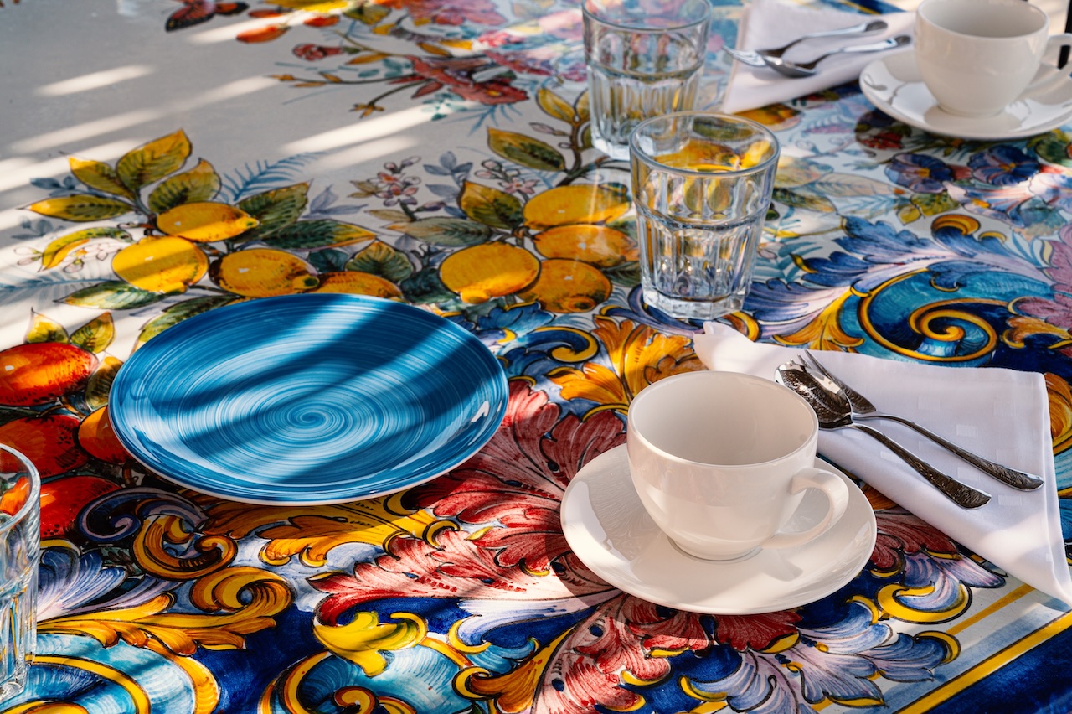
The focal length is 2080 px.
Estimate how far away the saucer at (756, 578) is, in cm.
99.7
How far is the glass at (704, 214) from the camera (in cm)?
118.9
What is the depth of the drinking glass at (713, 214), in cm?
118.9
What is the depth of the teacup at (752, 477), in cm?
97.5
